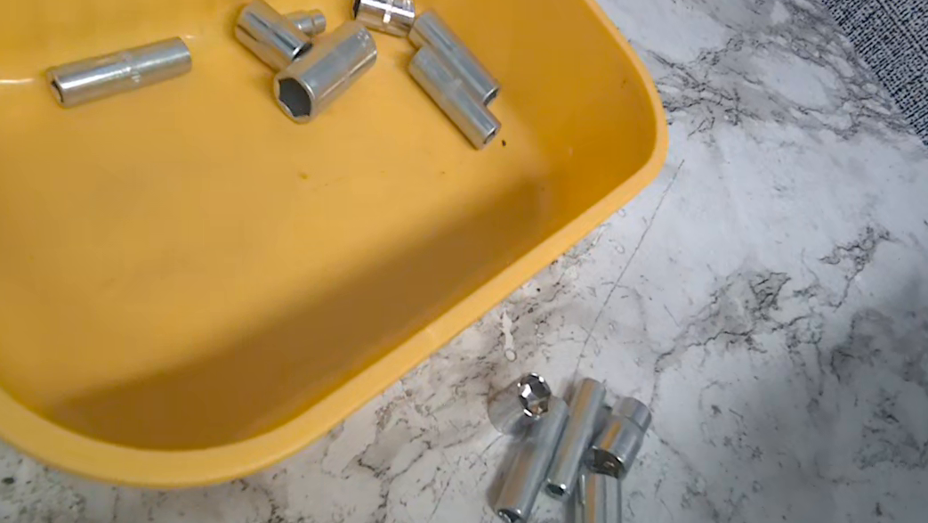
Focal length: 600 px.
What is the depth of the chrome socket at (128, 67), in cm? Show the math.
Actual size ≈ 4.5 cm
Edges: (51, 90), (189, 51)
Apparent size = √((189 − 51)² + (90 − 51)²) = 143 px
Depth = focal length × actual size / apparent size = 600 × 4.5 / 143 = 18.9 cm
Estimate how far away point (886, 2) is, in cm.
53.0
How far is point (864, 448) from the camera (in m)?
0.30
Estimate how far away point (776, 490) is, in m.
0.26
